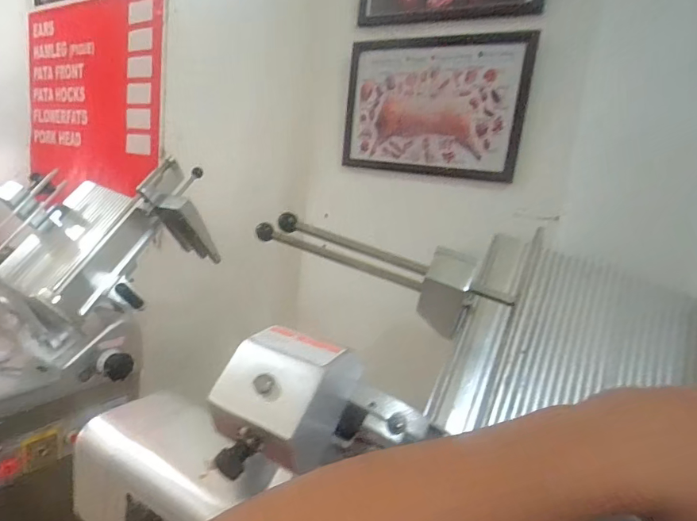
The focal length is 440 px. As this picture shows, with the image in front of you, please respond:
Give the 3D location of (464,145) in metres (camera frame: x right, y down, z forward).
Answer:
(0.214, -0.214, 0.838)

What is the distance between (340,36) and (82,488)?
0.932 metres

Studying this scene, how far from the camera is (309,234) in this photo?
576 millimetres

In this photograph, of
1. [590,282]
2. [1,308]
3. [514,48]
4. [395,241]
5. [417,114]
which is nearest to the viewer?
[590,282]

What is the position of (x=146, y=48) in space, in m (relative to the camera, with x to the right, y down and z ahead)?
(-0.673, -0.705, 1.455)

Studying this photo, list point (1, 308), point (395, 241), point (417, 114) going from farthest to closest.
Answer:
point (1, 308), point (395, 241), point (417, 114)

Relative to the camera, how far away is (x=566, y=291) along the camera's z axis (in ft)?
2.023

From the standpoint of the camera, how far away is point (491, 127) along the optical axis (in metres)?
0.801

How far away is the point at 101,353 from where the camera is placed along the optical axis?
103.2 cm

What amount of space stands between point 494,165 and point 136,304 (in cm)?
82.1

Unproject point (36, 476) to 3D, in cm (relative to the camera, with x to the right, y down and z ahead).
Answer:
(-66.8, 46.3, 90.5)

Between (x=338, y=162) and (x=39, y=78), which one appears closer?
(x=338, y=162)

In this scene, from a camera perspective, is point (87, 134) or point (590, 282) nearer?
point (590, 282)

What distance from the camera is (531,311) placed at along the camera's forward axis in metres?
0.588

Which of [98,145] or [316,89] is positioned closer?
[316,89]

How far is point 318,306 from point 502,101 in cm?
58.7

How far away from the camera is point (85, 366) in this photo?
1.003 meters

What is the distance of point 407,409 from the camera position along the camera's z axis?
0.363 metres

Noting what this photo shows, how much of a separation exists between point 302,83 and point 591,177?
643 millimetres

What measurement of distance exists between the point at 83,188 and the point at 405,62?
0.951m

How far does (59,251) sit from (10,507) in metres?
0.591

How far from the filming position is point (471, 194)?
2.797 ft

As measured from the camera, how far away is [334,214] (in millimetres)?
1006
